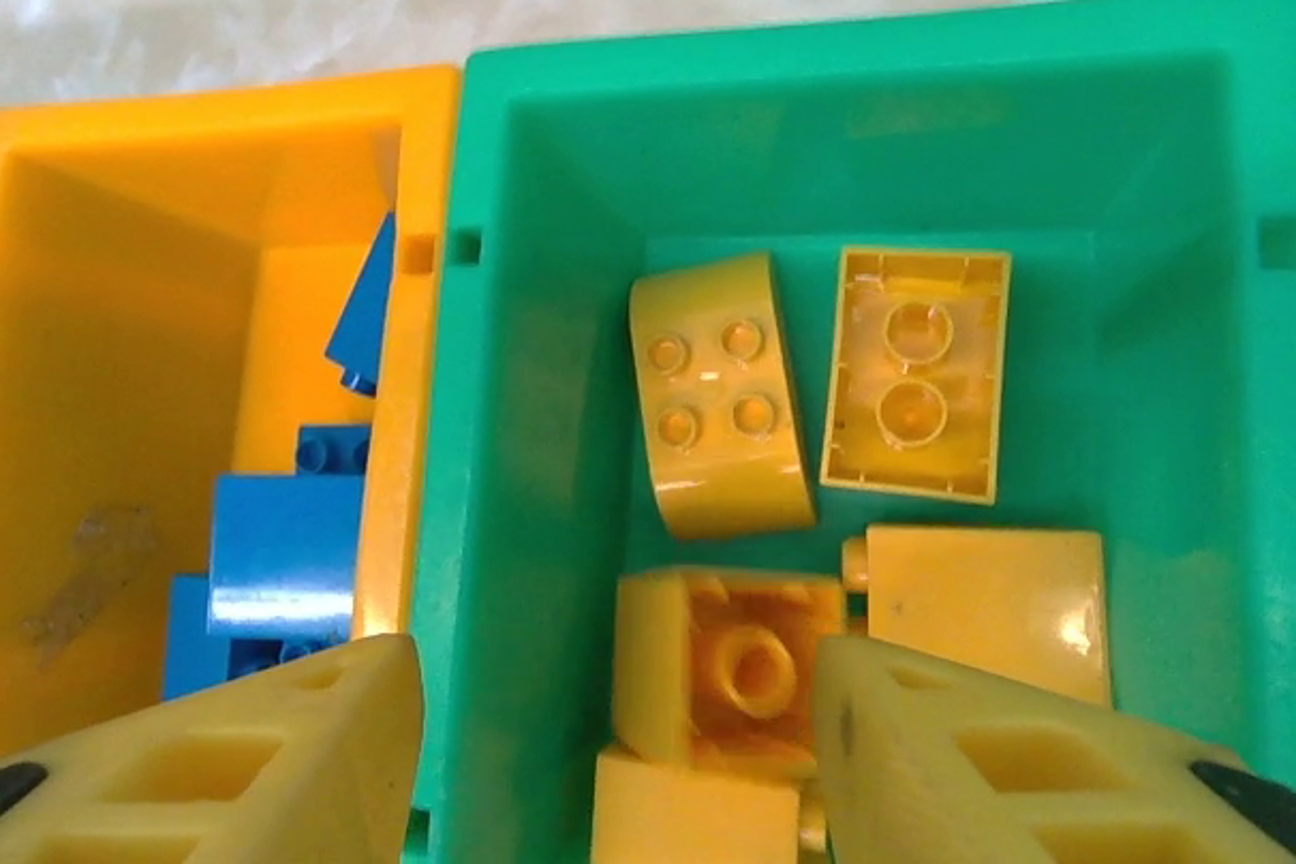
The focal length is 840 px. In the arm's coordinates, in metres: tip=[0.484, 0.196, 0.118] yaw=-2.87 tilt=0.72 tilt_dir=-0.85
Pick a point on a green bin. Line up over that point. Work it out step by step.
Green bin: pixel (548, 373)
Spot straight below the gripper: (745, 614)
Error right in the picture ≈ -0.029 m
Error up in the picture ≈ 0.043 m
Picture right, in the arm's axes = (cos(yaw), sin(yaw)) = (cos(-2.87), sin(-2.87)) = (-0.963, -0.268)
Picture up, in the arm's axes = (-sin(yaw), cos(yaw)) = (0.268, -0.963)
Move = error right × picture right + error up × picture up = -0.029 × (-0.963, -0.268) + 0.043 × (0.268, -0.963) = (0.039, -0.034) m
New position = tip + move = (0.484, 0.196) + (0.039, -0.034) = (0.523, 0.162) m
Length of the move = √(0.039² + (-0.034)²) = 0.052 m
Lined up to begin with (within 0.02 m)? 0.052 ≥ 0.02, so no
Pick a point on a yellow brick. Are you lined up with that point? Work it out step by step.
Yellow brick: pixel (730, 661)
Spot straight below the gripper: (745, 614)
Error right in the picture ≈ -0.003 m
Error up in the picture ≈ -0.008 m
Picture right, in the arm's axes = (cos(yaw), sin(yaw)) = (cos(-2.87), sin(-2.87)) = (-0.963, -0.268)
Picture up, in the arm's axes = (-sin(yaw), cos(yaw)) = (0.268, -0.963)
Move = error right × picture right + error up × picture up = -0.003 × (-0.963, -0.268) + (-0.008) × (0.268, -0.963) = (0.001, 0.009) m
New position = tip + move = (0.484, 0.196) + (0.001, 0.009) = (0.485, 0.205) m
Length of the move = √(0.001² + 0.009²) = 0.009 m
Lined up (within 0.02 m)? 0.009 < 0.02, so yes
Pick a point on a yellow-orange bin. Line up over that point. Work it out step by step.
Yellow-orange bin: pixel (120, 373)
Spot straight below the gripper: (745, 614)
Error right in the picture ≈ -0.146 m
Error up in the picture ≈ 0.053 m
Picture right, in the arm's axes = (cos(yaw), sin(yaw)) = (cos(-2.87), sin(-2.87)) = (-0.963, -0.268)
Picture up, in the arm's axes = (-sin(yaw), cos(yaw)) = (0.268, -0.963)
Move = error right × picture right + error up × picture up = -0.146 × (-0.963, -0.268) + 0.053 × (0.268, -0.963) = (0.155, -0.012) m
New position = tip + move = (0.484, 0.196) + (0.155, -0.012) = (0.639, 0.184) m
Length of the move = √(0.155² + (-0.012)²) = 0.155 m
Lined up to begin with (within 0.02 m)? 0.155 ≥ 0.02, so no
